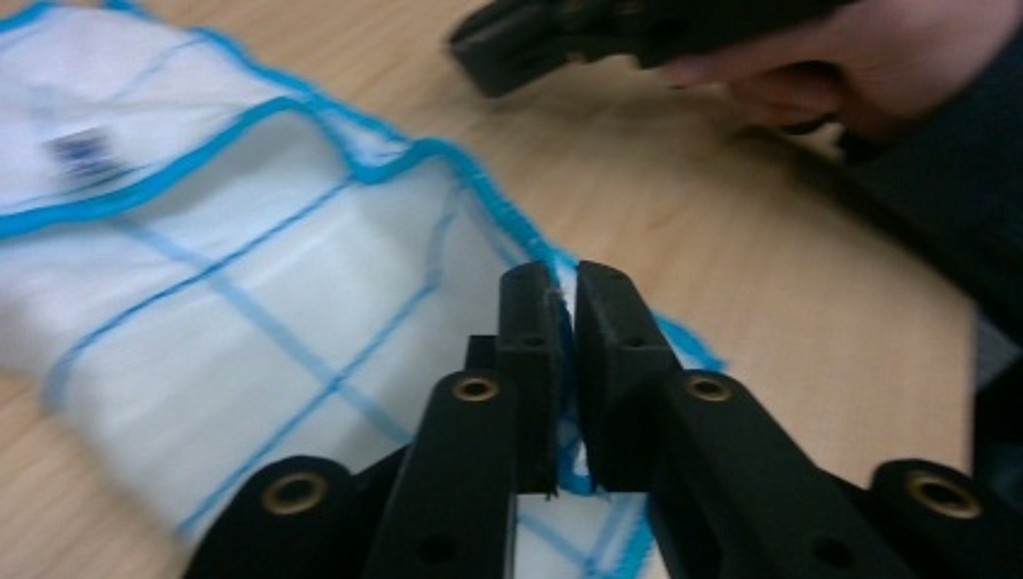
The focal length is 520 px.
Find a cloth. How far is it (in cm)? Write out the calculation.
Position in the image: (256, 247)
Opposite edges: (42, 394), (339, 104)
Size in the image = sqrt((339 - 42)**2 + (394 - 104)**2) = 415 px
Real size ~ 12.6 cm
Depth = focal length * real size / size in the image = 520 * 12.6 / 415 = 15.8 cm
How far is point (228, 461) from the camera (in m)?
0.125
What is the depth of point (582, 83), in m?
0.237
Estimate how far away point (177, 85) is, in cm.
18.4
